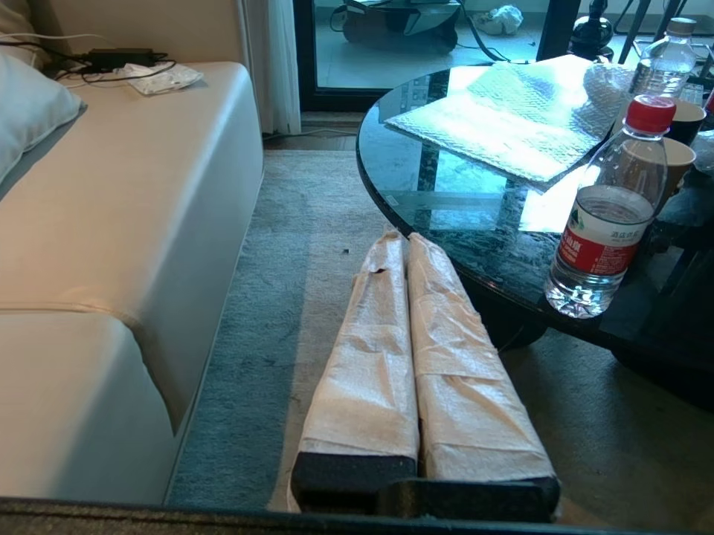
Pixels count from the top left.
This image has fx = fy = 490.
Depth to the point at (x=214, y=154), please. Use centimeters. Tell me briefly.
From where the picture was taken, the point at (x=214, y=154) is about 81.4 cm away.
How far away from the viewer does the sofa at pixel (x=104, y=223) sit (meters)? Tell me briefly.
From where the picture was taken, the sofa at pixel (x=104, y=223) is about 0.619 m away.
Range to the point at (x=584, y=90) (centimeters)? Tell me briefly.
Seen from the camera, the point at (x=584, y=90) lies at a depth of 96.0 cm.
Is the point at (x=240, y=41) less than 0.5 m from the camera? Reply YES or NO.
NO
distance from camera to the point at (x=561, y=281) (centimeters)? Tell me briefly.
The camera is separated from the point at (x=561, y=281) by 47.7 cm.
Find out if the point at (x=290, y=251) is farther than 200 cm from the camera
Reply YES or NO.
NO
